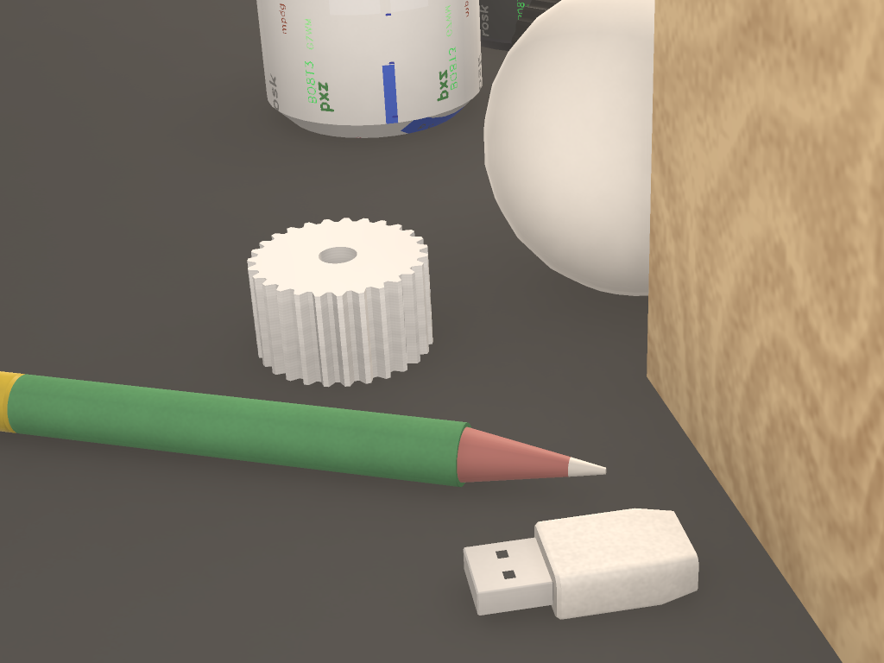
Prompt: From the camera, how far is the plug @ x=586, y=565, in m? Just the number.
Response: 0.225

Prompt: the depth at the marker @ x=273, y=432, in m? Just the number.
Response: 0.262

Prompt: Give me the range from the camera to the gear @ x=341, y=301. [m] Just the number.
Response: 0.284

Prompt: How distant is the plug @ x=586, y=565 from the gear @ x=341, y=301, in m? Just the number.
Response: 0.083

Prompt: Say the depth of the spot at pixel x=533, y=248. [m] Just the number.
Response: 0.307

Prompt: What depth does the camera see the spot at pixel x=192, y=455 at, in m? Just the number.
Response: 0.273

